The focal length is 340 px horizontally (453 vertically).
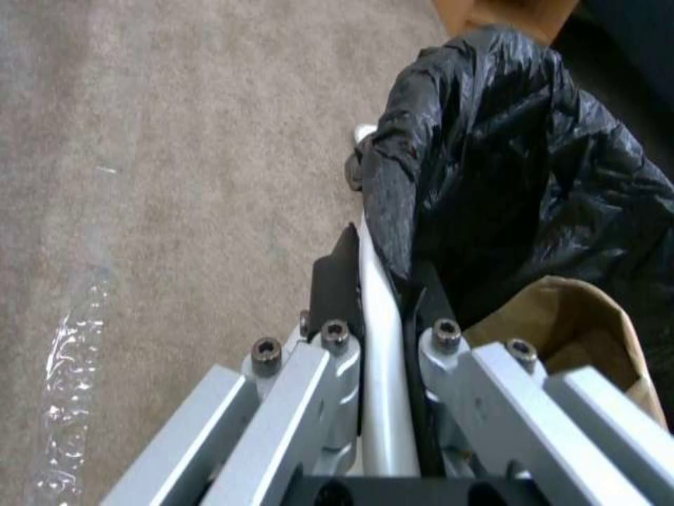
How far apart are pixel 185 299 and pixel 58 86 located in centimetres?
36.2

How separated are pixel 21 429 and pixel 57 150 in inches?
12.08

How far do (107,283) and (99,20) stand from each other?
1.447ft

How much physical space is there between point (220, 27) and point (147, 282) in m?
0.50

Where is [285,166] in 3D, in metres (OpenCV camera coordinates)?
(-0.095, -0.121, 0.637)

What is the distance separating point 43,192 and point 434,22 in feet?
3.65

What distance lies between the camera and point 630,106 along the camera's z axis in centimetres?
120.8

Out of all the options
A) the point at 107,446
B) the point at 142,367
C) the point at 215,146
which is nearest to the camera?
the point at 107,446

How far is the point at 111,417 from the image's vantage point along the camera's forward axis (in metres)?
0.39

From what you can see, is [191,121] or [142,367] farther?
[191,121]

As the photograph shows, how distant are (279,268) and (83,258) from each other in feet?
0.85

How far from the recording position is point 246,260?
0.53m

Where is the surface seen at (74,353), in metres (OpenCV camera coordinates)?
(-0.309, 0.089, 0.401)

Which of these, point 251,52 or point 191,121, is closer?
point 191,121

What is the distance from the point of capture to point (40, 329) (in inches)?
15.74

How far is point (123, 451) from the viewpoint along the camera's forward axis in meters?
0.38

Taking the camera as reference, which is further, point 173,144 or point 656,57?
point 656,57

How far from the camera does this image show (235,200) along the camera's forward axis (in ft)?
1.86

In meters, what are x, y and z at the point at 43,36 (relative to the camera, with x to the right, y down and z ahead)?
(-0.507, -0.280, 0.588)

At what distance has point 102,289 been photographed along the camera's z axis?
0.44 metres

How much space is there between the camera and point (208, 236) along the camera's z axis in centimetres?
52.3

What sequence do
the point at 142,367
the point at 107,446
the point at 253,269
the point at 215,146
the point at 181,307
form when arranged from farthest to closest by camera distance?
1. the point at 215,146
2. the point at 253,269
3. the point at 181,307
4. the point at 142,367
5. the point at 107,446

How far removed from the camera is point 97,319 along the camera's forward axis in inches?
16.67
